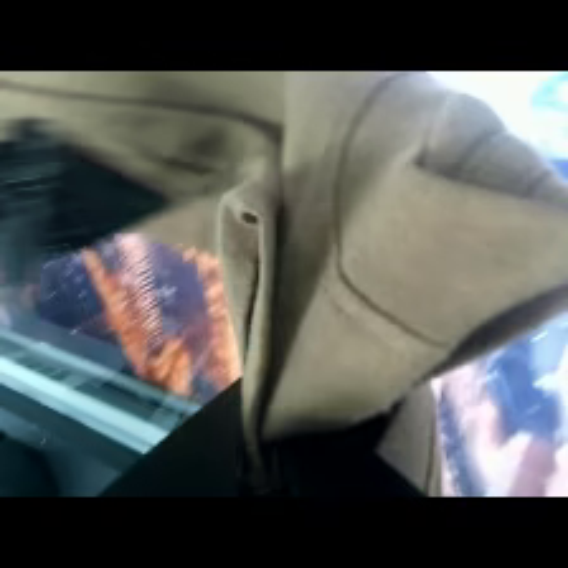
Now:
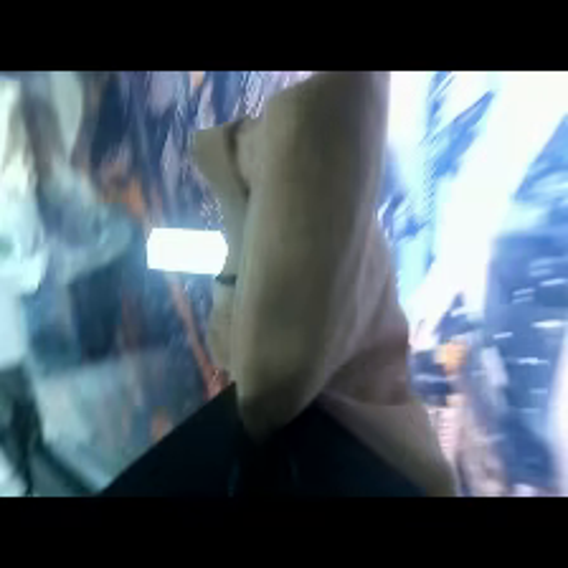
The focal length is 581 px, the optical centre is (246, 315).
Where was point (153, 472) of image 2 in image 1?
on the gripper
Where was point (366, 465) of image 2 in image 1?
on the gripper
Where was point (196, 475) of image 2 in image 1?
on the gripper
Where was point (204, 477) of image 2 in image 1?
on the gripper
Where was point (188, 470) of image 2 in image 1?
on the gripper
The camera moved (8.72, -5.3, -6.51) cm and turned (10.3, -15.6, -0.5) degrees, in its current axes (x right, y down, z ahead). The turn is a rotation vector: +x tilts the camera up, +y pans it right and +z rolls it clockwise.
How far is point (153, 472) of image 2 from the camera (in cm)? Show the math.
Same point in image 1: it moves with the camera, so can't triangulate
Estimated depth ≈ 10.5 cm
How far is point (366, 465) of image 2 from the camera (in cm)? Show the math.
Same point in image 1: it moves with the camera, so can't triangulate
Estimated depth ≈ 10.9 cm
